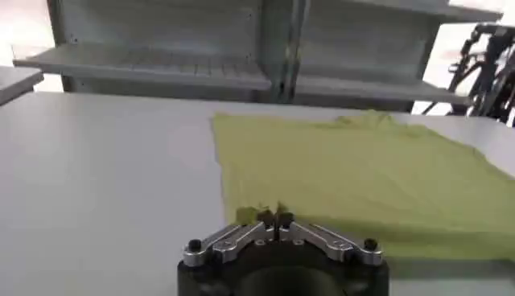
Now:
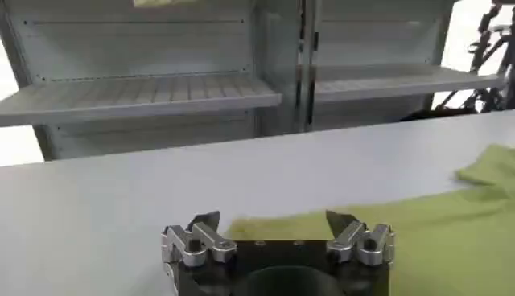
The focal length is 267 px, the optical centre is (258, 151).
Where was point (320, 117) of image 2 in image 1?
hidden
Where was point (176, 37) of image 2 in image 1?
[192, 20]
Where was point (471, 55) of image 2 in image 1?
[452, 75]
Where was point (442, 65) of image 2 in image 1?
[423, 80]
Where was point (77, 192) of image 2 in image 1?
[113, 111]
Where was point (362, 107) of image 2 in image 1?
[347, 106]
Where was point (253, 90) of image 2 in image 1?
[248, 74]
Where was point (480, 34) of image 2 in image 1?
[462, 57]
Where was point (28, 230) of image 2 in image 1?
[88, 122]
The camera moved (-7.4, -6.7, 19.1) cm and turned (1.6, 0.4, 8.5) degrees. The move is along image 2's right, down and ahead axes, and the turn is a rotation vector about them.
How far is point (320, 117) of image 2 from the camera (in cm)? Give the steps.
Same point in image 1: hidden, so can't triangulate
Depth by eye ≈ 134.9 cm
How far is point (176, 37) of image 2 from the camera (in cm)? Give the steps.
Same point in image 1: (192, 20)
Lens distortion: small
With the camera's turn undone = (192, 20) rotated by (-1.6, -0.4, -8.5) degrees = (173, 40)
Disparity in x = 173 − 176 = -3 px, too small to triangulate
Depth by eye ≈ 107.3 cm
